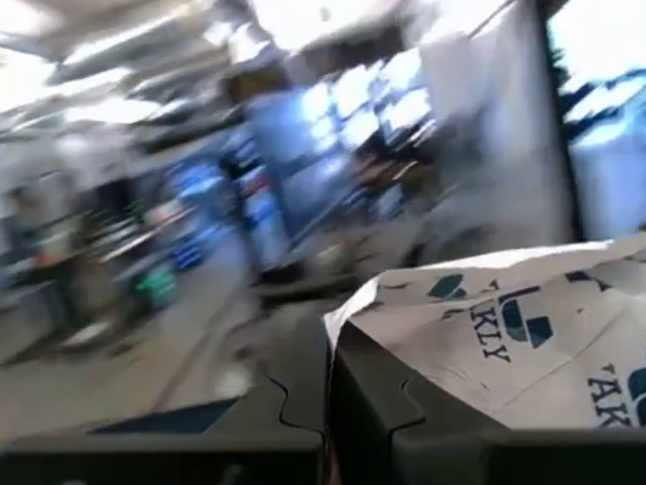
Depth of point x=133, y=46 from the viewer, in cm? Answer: 402.9
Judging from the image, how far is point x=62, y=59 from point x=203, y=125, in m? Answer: 1.351
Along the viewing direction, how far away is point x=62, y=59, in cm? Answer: 390.0
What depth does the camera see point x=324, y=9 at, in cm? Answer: 384.5
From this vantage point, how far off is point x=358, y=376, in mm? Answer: 75
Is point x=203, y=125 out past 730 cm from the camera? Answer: no
